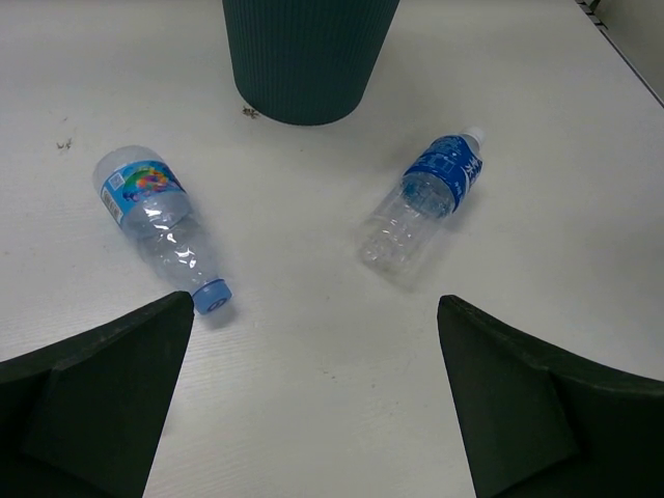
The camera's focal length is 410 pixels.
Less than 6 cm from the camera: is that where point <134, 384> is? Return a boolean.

False

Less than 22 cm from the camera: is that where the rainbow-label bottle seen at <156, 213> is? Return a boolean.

False

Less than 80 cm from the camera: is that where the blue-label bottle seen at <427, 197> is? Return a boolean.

True

